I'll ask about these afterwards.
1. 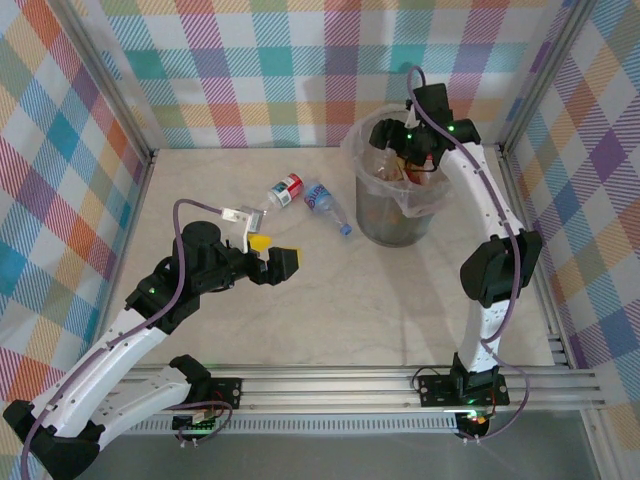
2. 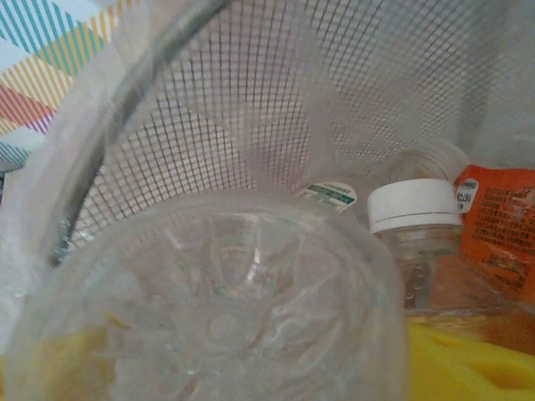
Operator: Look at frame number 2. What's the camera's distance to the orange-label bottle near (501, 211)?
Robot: about 5.4 in
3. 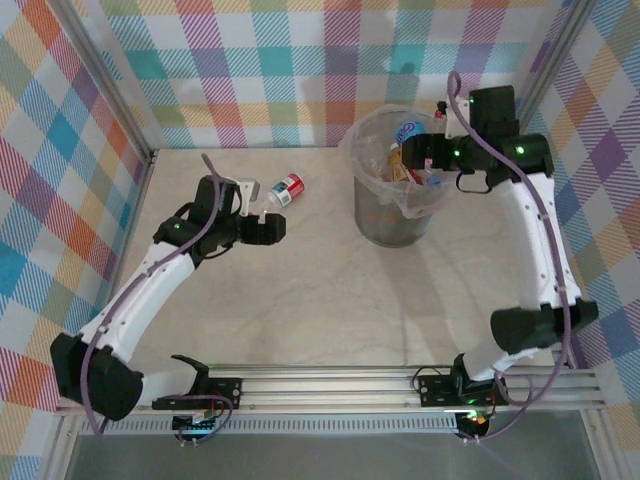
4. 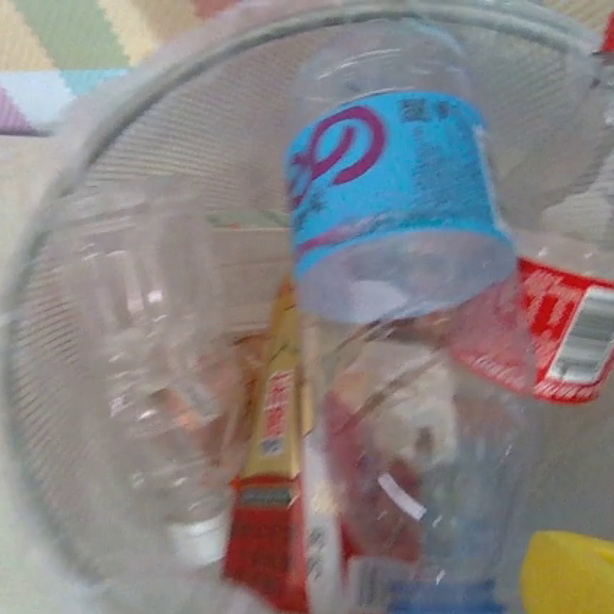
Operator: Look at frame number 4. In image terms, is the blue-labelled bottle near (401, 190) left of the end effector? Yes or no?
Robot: no
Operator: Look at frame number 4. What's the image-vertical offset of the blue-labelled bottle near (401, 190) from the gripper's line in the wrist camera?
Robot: up: 1.7 in
